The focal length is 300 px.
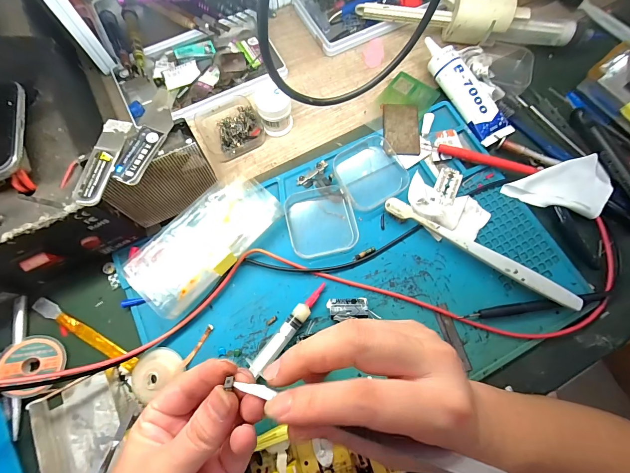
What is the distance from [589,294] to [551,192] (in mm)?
99

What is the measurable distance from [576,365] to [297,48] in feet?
1.41

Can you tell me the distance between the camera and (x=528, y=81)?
1.079 feet

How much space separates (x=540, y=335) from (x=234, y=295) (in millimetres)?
273

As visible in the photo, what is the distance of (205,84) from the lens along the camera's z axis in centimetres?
33.9

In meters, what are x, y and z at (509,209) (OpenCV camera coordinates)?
(0.193, -0.026, 0.300)

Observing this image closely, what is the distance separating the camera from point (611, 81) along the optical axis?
324 millimetres

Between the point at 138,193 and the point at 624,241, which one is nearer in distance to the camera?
the point at 138,193

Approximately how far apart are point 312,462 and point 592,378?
125.8cm

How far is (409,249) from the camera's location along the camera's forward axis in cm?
28.8

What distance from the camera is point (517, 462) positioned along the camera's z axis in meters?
0.19

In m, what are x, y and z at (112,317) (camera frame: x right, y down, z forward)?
(-0.182, 0.072, 0.270)

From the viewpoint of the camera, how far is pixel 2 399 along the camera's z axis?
9.60 inches

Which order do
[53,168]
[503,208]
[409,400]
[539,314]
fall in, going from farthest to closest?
[503,208] > [539,314] > [53,168] > [409,400]

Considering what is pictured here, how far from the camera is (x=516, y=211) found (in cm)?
29.9

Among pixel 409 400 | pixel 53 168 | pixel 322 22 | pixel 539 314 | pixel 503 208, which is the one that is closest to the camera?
pixel 409 400

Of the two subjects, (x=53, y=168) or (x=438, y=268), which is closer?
(x=53, y=168)

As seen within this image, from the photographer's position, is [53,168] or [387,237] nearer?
[53,168]

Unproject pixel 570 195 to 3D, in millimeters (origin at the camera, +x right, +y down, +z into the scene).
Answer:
(247, -39, 291)

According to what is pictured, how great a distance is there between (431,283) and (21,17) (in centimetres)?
42.2

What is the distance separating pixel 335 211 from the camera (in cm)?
29.7

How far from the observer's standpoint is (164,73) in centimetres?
34.2

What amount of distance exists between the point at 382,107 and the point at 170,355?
318mm
